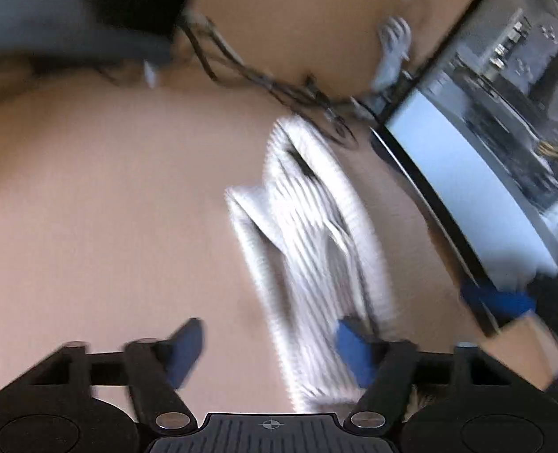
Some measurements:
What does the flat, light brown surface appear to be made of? Wood or a wood-like laminate.
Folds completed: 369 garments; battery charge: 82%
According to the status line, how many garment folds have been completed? A total of 369 garments have been folded.
The wooden desk at pixel <92, 218>: more than 0.078m from the lens or not? (Y/N) Y
Could you check which is nearer to the camera, the point at <96, 173> or the point at <310, 243>? point at <310, 243>
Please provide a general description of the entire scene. A folded piece of dark and white fabric lies on a light brown surface, with dark cables running behind it. Black gripper parts are visible along the bottom edge. A dark-edged object with a pale, bluish face stands at an angle on the right.
What's the distance from my viewpoint to the point at <77, 234>? I need it in metres. 0.180
which one is more distant the folded black-and-white striped garment at pixel <313, 240> or the point at <248, 101> point at <248, 101>
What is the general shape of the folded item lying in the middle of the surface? It is a long, narrow, roughly rectangular strip.
